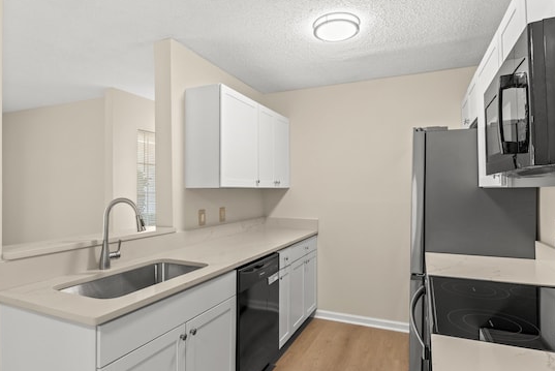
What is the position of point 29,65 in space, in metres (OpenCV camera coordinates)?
(-2.29, -1.11, 3.08)

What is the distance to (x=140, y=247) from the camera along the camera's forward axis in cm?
213

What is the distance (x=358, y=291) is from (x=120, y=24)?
305 centimetres

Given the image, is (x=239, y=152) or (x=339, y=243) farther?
(x=339, y=243)

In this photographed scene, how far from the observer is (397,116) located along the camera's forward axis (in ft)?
10.8

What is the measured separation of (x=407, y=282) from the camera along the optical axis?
127 inches

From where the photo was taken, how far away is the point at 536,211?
2.14 metres

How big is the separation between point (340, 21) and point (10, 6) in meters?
2.03

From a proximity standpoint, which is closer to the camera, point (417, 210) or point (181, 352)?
point (181, 352)

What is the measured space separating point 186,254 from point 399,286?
2090 millimetres

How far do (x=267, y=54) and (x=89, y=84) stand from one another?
6.82 ft

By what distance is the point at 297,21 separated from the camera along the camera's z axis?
2.24 metres

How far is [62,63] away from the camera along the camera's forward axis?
3007 millimetres

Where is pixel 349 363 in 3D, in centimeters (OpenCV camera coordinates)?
(55, 136, 260)

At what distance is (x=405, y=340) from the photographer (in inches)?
119

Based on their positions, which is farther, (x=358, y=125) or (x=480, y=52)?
(x=358, y=125)

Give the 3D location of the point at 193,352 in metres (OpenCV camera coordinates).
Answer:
(-0.40, 0.80, 1.61)

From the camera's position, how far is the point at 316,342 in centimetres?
294

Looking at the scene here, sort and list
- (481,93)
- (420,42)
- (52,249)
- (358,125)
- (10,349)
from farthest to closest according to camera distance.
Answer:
(358,125), (420,42), (481,93), (52,249), (10,349)

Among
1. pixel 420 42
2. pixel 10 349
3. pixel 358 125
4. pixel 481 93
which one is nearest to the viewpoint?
pixel 10 349

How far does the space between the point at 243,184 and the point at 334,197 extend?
45.5 inches

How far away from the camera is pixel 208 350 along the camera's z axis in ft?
5.60

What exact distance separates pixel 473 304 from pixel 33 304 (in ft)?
5.56
